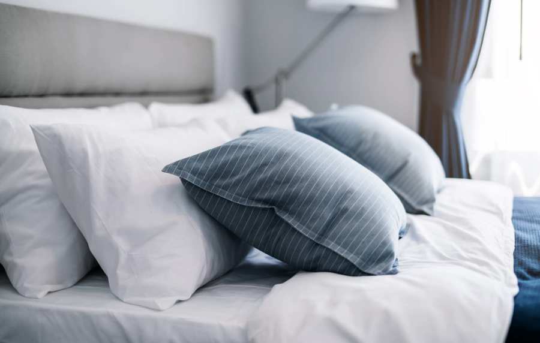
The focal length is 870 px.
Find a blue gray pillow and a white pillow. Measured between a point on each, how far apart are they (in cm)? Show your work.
Blue gray pillow: pixel (298, 201), depth ≈ 150.8 cm
White pillow: pixel (140, 207), depth ≈ 153.9 cm
Difference across the image ≈ 28.1 cm
Depth difference = 153.9 − 150.8 = 3.1 cm
Straight-line distance = √(difference across the image² + depth difference²) = √(28.1² + 3.1²) = 28.3 cm
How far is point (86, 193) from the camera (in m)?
1.541
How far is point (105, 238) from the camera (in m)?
1.533
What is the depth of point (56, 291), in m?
1.563
